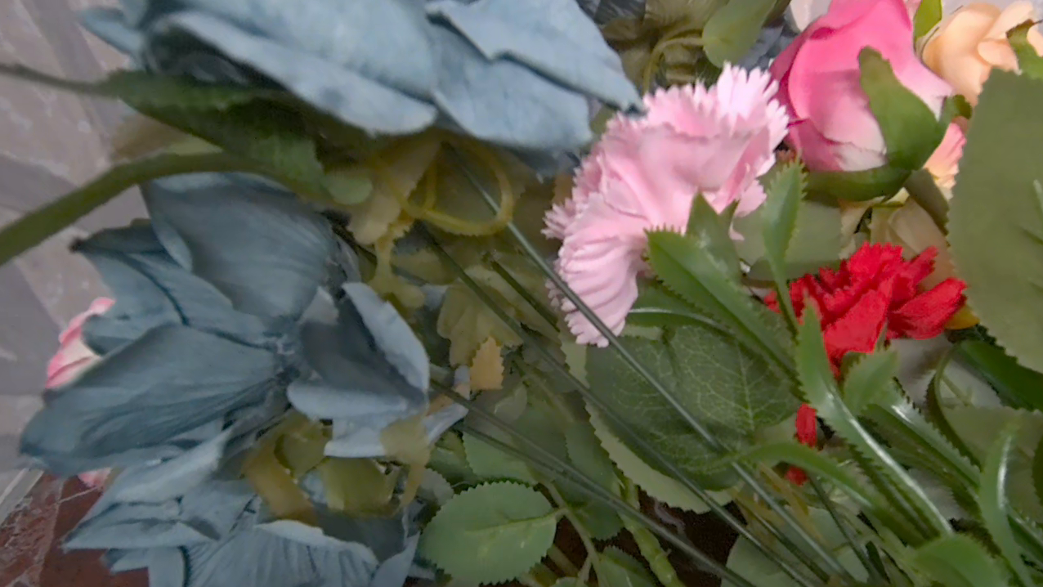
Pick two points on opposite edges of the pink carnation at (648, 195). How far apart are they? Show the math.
Real size ≈ 6.8 cm
Endpoints: (560, 275), (774, 83)
Apparent size = sqrt((774 - 560)^2 + (275 - 83)^2) = 288 px
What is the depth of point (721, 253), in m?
0.13
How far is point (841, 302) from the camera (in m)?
0.14
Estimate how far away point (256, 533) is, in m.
0.14
